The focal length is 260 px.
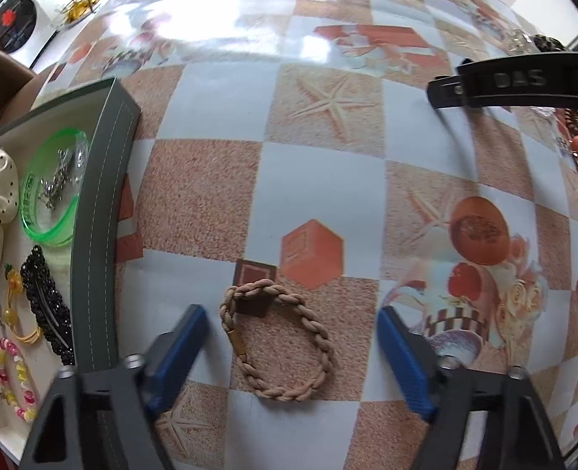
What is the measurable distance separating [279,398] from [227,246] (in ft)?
0.25

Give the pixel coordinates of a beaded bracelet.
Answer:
(15,379)

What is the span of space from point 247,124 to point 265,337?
11.3cm

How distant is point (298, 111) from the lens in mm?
138

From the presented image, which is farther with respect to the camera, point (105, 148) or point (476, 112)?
point (476, 112)

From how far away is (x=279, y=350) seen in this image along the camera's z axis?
0.382ft

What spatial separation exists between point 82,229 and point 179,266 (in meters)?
0.05

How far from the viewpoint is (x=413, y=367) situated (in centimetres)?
7.2

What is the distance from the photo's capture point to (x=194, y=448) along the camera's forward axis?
0.10 metres

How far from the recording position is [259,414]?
0.360 ft

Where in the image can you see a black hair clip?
(47, 303)

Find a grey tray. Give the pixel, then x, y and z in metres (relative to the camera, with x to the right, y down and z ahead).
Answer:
(113,186), at (-0.096, -0.027, 0.118)

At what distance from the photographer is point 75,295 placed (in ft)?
0.28

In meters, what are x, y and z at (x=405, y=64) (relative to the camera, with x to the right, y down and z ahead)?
(0.085, -0.125, 0.148)

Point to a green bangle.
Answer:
[53,186]

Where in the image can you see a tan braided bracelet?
[278,341]

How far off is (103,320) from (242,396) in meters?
0.08

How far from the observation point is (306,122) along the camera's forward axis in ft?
0.45

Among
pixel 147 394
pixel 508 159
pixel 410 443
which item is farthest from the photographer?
pixel 508 159

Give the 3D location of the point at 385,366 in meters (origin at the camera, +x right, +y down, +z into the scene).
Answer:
(0.049, 0.066, 0.114)

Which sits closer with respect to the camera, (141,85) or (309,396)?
(309,396)

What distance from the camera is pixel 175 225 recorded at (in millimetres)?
126
